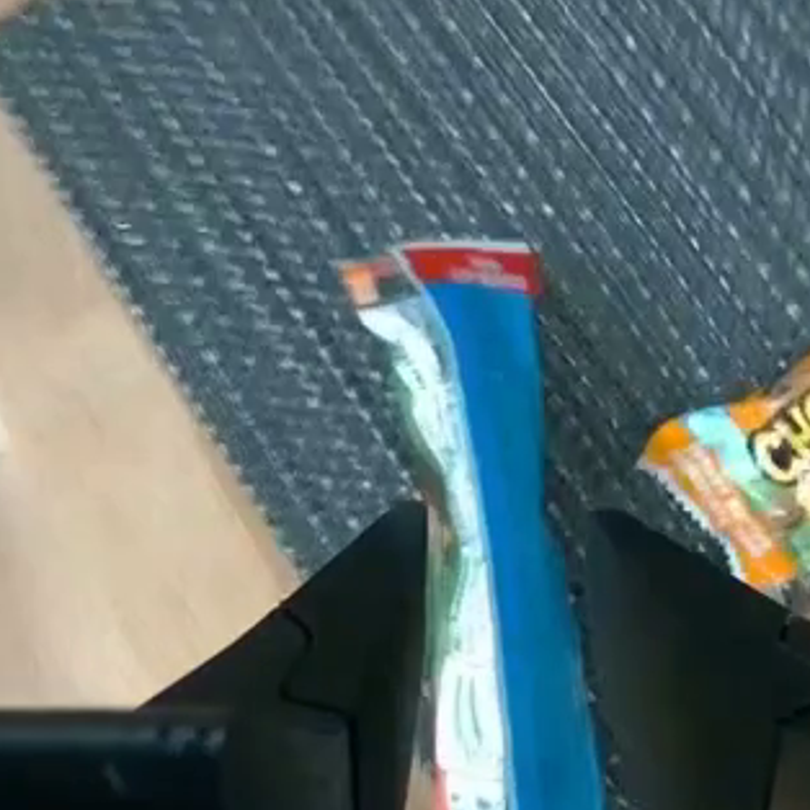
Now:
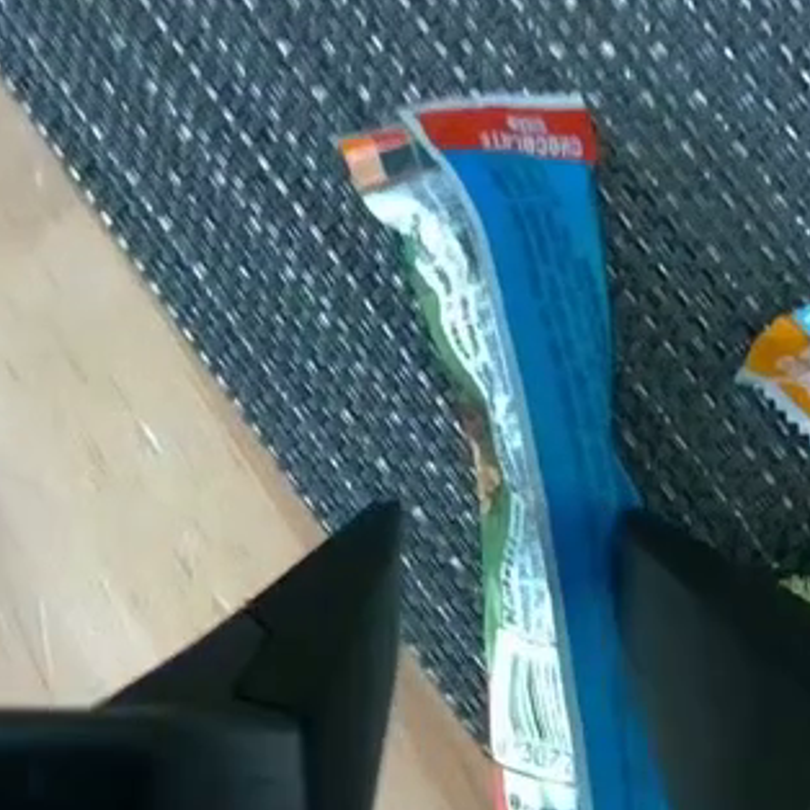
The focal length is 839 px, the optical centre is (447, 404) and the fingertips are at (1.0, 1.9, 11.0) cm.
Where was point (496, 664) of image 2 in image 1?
[443, 683]
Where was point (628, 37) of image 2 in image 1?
[564, 202]
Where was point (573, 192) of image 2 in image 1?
[519, 317]
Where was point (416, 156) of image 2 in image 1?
[403, 283]
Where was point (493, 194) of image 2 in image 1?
[460, 316]
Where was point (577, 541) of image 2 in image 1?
[513, 586]
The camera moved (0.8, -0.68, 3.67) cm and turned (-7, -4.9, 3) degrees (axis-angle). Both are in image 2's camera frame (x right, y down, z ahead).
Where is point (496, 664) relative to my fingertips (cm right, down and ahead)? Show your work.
In image 1: (443, 683)
Lens distortion: small
Without the rotation = (443, 683) rotated by (7, 4.9, -3) degrees = (526, 572)
Disparity in y = 572 - 664 = -92 px
Pixels from centre = 572 - 404 = 168 px
Depth = (focal length * move down - pixels from centre * move ahead) / disparity = (839 * (-0.68) - 168 * 3.67) / (-92) = (-570.52 - 616.56) / (-92) = -1187.08 / (-92) = 12.9 cm
Right of the camera = (x - centre x) * depth / focal length = (496 - 447) * 12.9 / 839 = 0.8 cm
Down from the camera = (y - centre y) * depth / focal length = (664 - 404) * 12.9 / 839 = 4.0 cm
From the fingertips = (right, down, depth) - fingertips = (0.8, 4.0, 12.9) - (1.0, 1.9, 11.0) = (-0.2, 2.1, 1.9) cm
Between the fingers? no
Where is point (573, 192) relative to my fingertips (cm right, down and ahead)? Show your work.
In image 1: (519, 317)
Lens distortion: small, but the shift is too small to rely on once the turn is undone
Depth by eye: about 13.4 cm
Right of the camera = (x - centre x) * depth / focal length = (573 - 447) * 13.4 / 839 = 2.0 cm
Down from the camera = (y - centre y) * depth / focal length = (192 - 404) * 13.4 / 839 = -3.4 cm
From the fingertips = (right, down, depth) - fingertips = (2.0, -3.4, 13.4) - (1.0, 1.9, 11.0) = (1.0, -5.3, 2.4) cm
Between the fingers? no
